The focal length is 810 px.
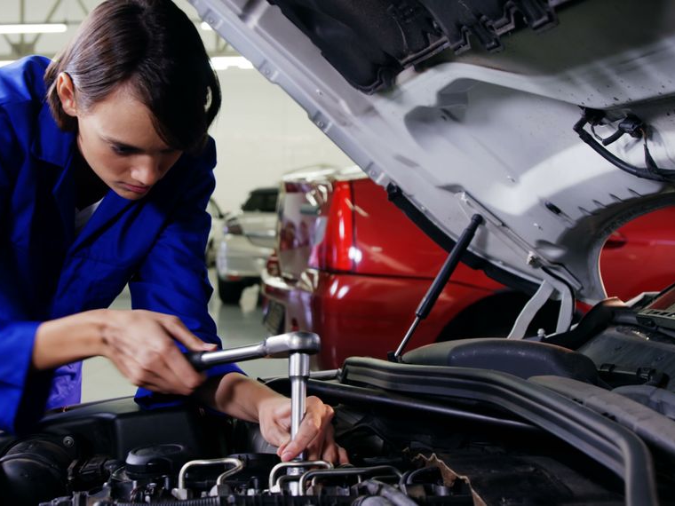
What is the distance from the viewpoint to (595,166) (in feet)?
4.88

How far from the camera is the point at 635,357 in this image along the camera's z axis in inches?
58.6

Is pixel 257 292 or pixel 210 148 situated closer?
pixel 210 148

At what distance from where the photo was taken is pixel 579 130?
1.38m

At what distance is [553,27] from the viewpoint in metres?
1.09

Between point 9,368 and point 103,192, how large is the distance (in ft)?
1.51

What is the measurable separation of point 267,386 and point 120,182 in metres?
0.47

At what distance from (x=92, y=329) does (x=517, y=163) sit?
91 centimetres

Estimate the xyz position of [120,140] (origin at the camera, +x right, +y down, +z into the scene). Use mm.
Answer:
(-325, -168, 1195)

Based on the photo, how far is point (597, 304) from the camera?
1.79 metres

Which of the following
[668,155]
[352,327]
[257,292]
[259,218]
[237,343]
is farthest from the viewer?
[257,292]

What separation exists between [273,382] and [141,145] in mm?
591

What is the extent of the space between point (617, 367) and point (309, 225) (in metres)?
2.05

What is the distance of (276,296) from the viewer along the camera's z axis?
355cm

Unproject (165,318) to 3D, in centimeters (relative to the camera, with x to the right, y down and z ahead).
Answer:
(-25, 10, 117)

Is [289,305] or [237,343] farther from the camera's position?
[237,343]

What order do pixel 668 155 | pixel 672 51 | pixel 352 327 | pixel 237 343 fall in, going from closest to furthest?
pixel 672 51, pixel 668 155, pixel 352 327, pixel 237 343

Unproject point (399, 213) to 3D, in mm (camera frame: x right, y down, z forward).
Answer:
(240, -154, 3144)

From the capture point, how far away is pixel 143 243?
4.94 ft

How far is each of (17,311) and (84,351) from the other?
28 cm

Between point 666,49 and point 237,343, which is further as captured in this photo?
point 237,343

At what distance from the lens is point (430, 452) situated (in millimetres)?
1146

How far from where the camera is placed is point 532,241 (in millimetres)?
1850
